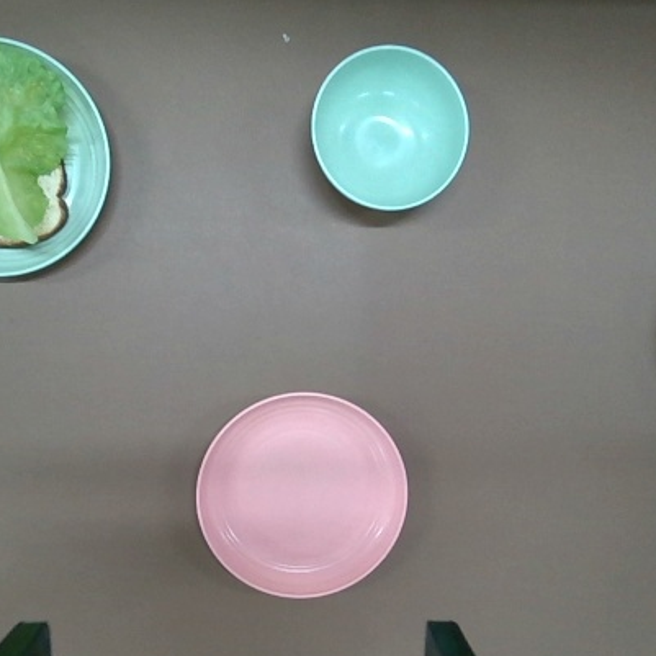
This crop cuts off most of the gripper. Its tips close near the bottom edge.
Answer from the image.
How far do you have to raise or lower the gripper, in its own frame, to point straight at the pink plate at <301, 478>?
down by 5.6 cm
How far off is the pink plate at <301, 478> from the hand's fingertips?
45.0 cm
